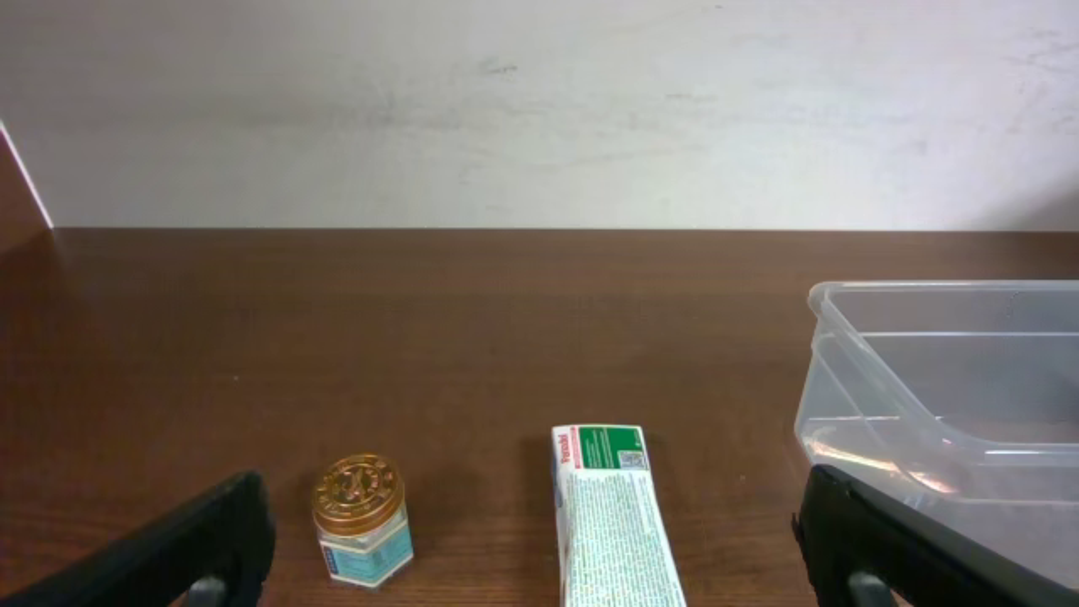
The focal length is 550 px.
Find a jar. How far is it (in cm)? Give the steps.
Position in the image: (358, 503)
Edge pixels: (317, 527), (405, 515)
Apparent size = sqrt((405 - 317)**2 + (527 - 515)**2) = 89 px
Actual size ~ 3.8 cm
Distance from the camera = focal length * actual size / apparent size = 550 * 3.8 / 89 = 23.5 cm
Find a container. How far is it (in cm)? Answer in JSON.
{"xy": [953, 445], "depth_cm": 20.9}
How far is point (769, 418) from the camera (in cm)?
36.0
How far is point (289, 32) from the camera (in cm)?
53.3
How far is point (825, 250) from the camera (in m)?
0.590
